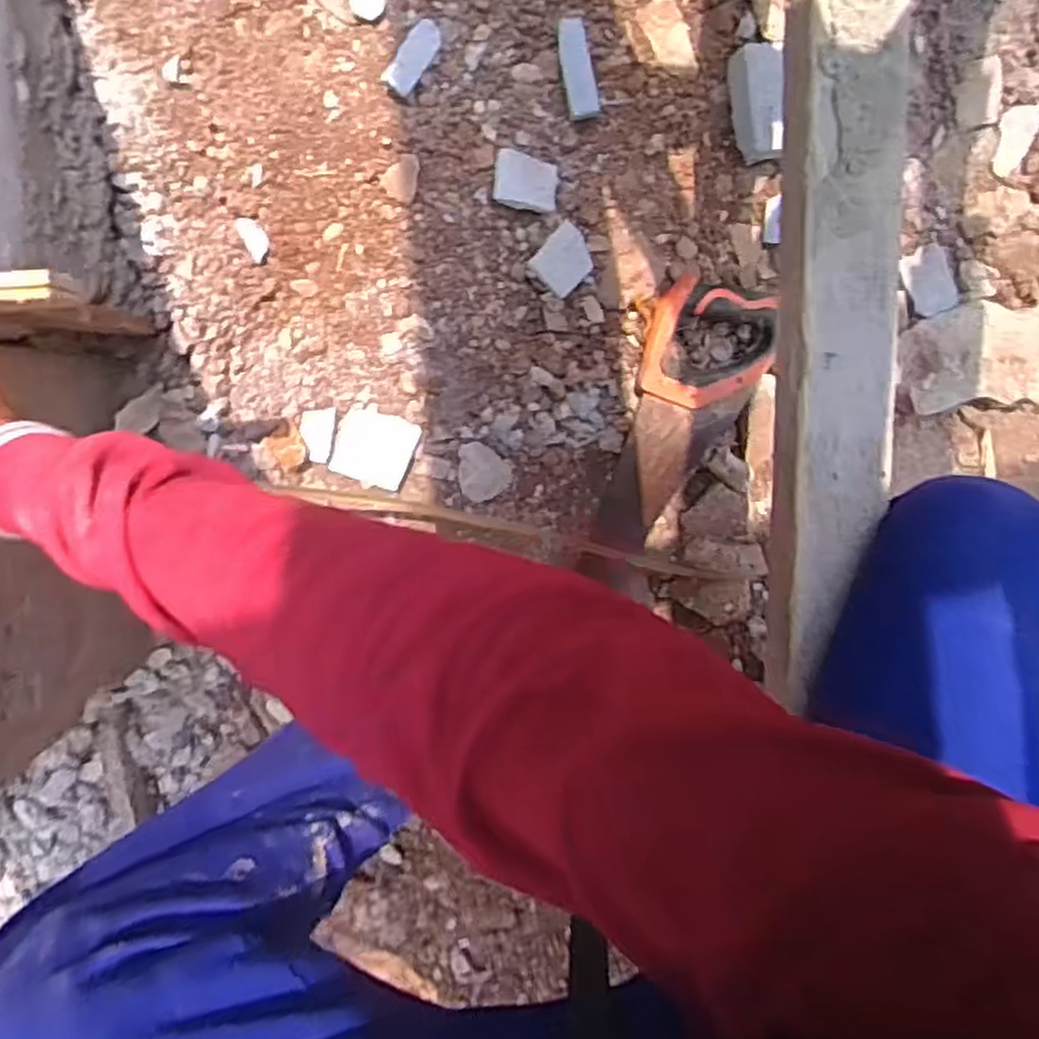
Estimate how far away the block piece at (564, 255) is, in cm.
75.9
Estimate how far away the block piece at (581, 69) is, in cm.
73.0
